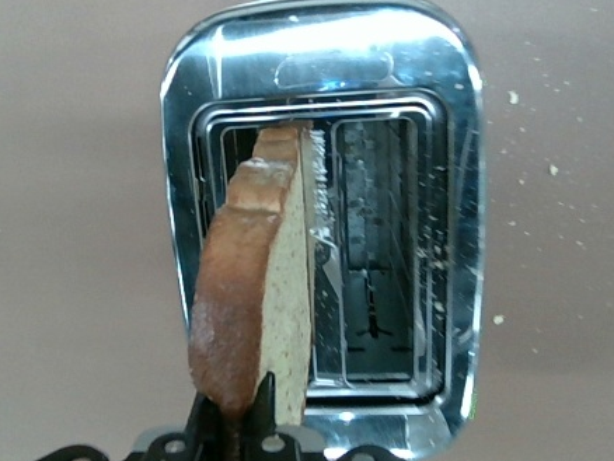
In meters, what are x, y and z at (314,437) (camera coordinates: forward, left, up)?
(0.138, -0.002, -0.051)

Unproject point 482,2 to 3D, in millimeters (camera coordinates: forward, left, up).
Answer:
(389, -126, 165)

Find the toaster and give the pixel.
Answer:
(323,219)

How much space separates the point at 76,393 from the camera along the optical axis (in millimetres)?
520

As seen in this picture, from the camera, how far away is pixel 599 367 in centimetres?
48.3

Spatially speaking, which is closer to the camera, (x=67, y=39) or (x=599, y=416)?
(x=67, y=39)

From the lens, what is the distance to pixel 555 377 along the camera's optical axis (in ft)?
1.601

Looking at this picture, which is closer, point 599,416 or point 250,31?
point 250,31

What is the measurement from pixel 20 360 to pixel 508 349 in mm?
448

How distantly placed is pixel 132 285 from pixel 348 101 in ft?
1.028

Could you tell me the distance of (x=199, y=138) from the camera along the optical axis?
0.814 feet

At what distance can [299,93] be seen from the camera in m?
0.238

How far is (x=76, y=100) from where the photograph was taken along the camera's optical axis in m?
0.423

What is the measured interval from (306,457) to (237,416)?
0.078ft

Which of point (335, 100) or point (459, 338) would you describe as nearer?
point (335, 100)

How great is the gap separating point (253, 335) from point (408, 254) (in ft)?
0.479

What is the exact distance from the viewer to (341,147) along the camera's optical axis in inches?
10.00

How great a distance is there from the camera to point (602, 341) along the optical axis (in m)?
0.475
